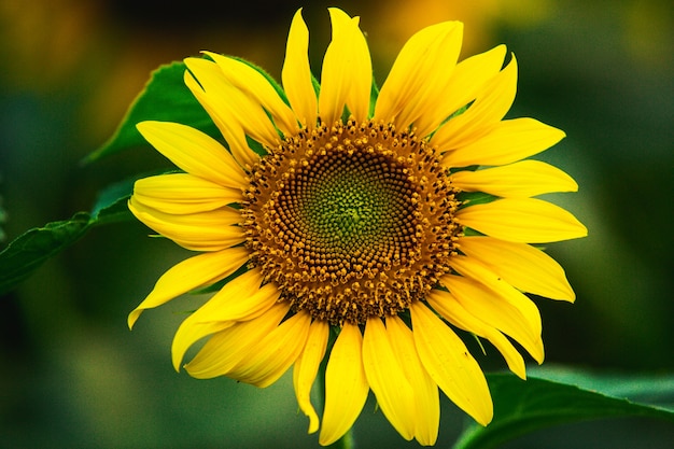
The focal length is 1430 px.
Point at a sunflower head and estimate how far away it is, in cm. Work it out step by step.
Location: (359, 225)
Edges: (136, 186), (562, 270)
Apparent size = sqrt((562 - 136)**2 + (270 - 186)**2) = 434 px
Physical size ~ 15.0 cm
Depth = focal length * physical size / apparent size = 1430 * 15.0 / 434 = 49.4 cm
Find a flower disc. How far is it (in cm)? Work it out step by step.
Location: (351, 220)
Edges: (243, 215), (459, 226)
Apparent size = sqrt((459 - 243)**2 + (226 - 215)**2) = 216 px
Physical size ~ 7.7 cm
Depth = focal length * physical size / apparent size = 1430 * 7.7 / 216 = 51.0 cm
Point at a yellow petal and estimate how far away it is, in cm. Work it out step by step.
Location: (522, 221)
Edges: (457, 214), (587, 229)
Apparent size = sqrt((587 - 457)**2 + (229 - 214)**2) = 131 px
Physical size ~ 4.5 cm
Depth = focal length * physical size / apparent size = 1430 * 4.5 / 131 = 49.1 cm
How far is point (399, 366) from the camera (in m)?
0.487
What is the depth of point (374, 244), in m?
0.516
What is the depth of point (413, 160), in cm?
51.0
